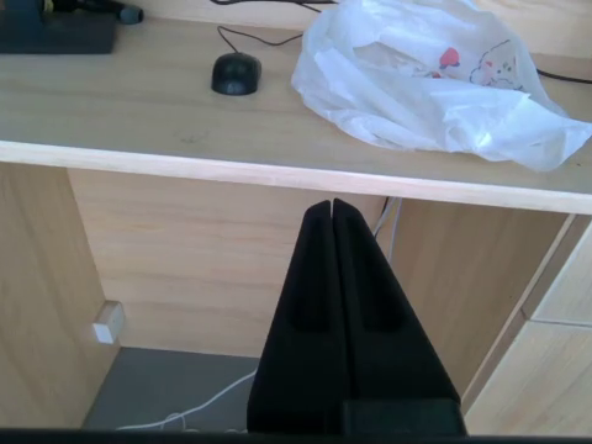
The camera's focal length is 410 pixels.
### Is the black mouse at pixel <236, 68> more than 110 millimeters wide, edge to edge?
no

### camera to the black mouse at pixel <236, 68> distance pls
I'd estimate 428 millimeters.

